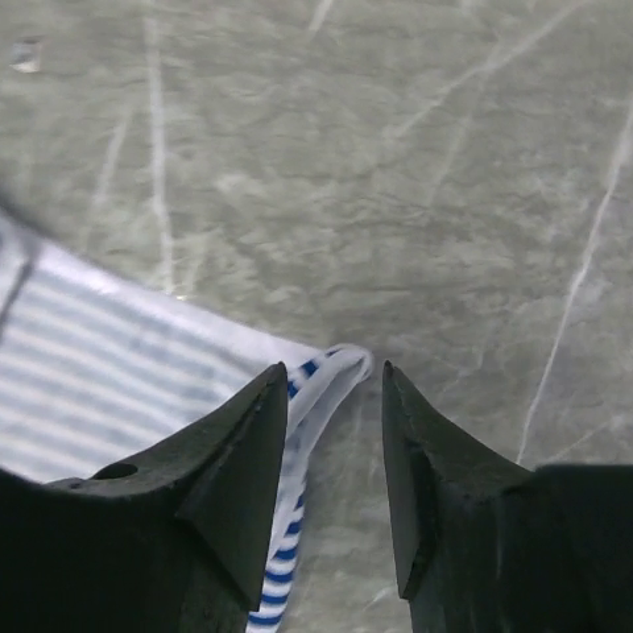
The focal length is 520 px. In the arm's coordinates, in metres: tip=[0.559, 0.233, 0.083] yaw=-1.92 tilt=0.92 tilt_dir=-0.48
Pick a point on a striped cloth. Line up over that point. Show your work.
Striped cloth: at (60, 368)
Where the gripper would land: (316, 366)
Offset right in the image ≈ -0.097 m
Offset up in the image ≈ 0.000 m
Image right, in the arm's axes = (cos(yaw), sin(yaw)) = (cos(-1.92), sin(-1.92)) = (-0.342, -0.940)
Image up, in the arm's axes = (-sin(yaw), cos(yaw)) = (0.940, -0.342)
Move = offset right × image right + offset up × image up = -0.097 × (-0.342, -0.940) + 0.000 × (0.940, -0.342) = (0.033, 0.091) m
Goal = tip + move = (0.559, 0.233) + (0.033, 0.091) = (0.592, 0.324) m
Distance to move = √(0.033² + 0.091²) = 0.097 m
Already lined up (within 0.02 m)? 0.097 ≥ 0.02, so no
